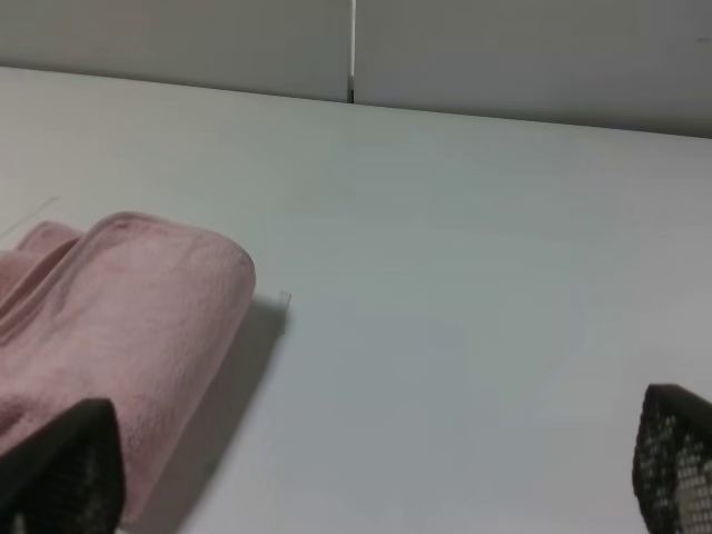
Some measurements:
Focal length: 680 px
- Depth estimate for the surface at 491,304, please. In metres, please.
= 0.493
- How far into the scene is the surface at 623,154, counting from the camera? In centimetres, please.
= 62.4
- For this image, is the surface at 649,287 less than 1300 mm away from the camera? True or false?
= True.
